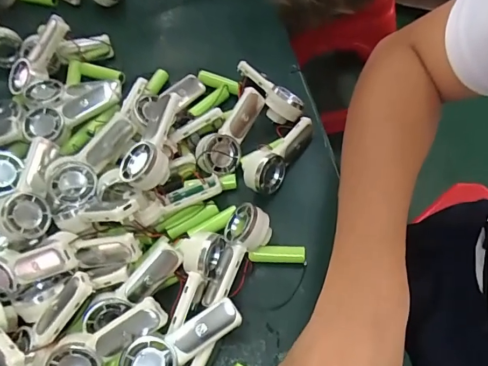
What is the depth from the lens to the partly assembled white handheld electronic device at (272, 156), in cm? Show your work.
Edge pixels: (243, 179), (312, 131)
Actual size parallel to the image plane ≈ 8.3 cm
Size in pixels = √((312 − 243)² + (179 − 131)²) = 84 px
Focal length ≈ 420 px
Depth = focal length × actual size ÷ size in pixels = 420 × 8.3 ÷ 84 = 41.5 cm
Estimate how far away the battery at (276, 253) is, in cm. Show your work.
Edge pixels: (248, 253), (305, 255)
Actual size parallel to the image plane ≈ 5.1 cm
Size in pixels = √((305 − 248)² + (255 − 253)²) = 57 px
Depth = focal length × actual size ÷ size in pixels = 420 × 5.1 ÷ 57 = 37.6 cm
